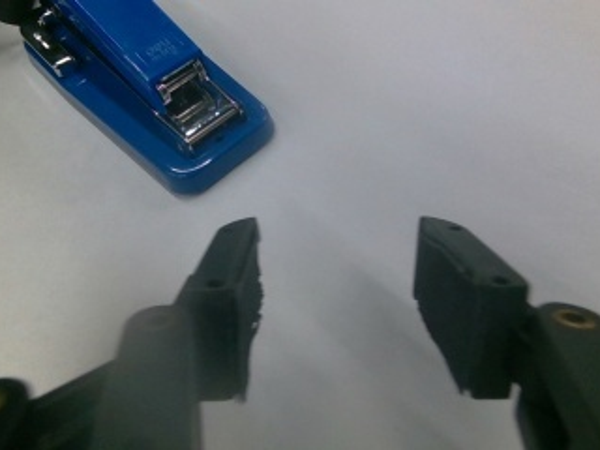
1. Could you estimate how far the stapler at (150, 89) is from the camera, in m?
0.138
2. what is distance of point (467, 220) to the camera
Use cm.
14.2
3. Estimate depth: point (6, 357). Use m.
0.128
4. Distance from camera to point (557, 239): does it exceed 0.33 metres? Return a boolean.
False
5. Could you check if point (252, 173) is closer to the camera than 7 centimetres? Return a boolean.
False
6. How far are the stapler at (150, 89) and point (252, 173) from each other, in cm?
4.6
